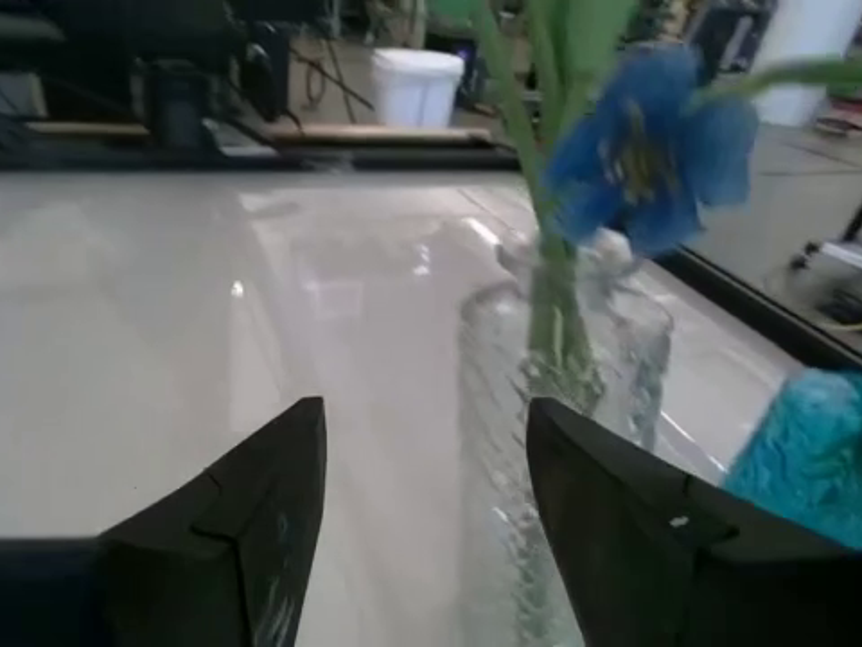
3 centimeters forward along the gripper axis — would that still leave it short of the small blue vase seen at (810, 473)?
yes
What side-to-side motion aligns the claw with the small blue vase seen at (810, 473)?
135 millimeters right.
